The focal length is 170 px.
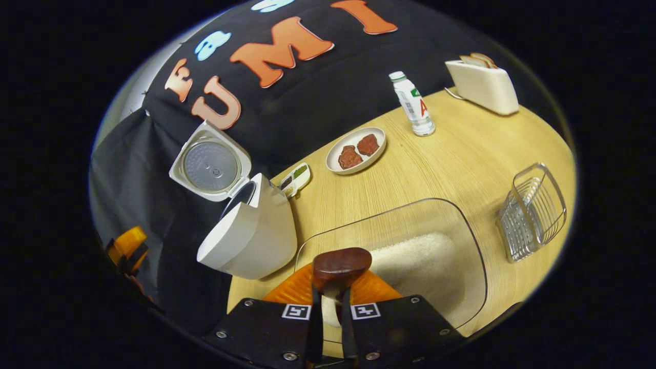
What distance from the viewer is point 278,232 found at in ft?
1.00

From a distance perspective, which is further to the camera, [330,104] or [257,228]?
[330,104]

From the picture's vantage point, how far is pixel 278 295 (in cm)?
7.9

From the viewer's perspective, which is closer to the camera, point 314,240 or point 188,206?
point 314,240

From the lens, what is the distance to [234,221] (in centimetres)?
23.1

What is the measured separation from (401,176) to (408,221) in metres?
0.12

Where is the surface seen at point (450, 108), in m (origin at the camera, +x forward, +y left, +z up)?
(0.342, -0.368, 0.274)

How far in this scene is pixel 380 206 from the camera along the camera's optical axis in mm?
306

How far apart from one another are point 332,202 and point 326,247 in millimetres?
134

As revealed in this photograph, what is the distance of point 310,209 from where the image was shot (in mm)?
446

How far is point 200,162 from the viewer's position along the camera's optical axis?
37.1 centimetres

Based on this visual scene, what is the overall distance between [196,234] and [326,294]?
3.333 ft

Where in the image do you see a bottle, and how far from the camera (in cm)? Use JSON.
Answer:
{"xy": [412, 104], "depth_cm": 28.3}

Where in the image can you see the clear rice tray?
(464, 243)

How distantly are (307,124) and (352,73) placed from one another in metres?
0.33

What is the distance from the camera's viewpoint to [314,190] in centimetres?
50.1

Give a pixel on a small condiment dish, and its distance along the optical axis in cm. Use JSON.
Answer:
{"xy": [293, 180], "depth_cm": 62.0}

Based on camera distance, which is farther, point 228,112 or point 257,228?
point 228,112

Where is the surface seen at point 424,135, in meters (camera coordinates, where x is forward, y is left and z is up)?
(0.338, -0.235, 0.149)

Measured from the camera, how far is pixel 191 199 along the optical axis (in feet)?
2.69
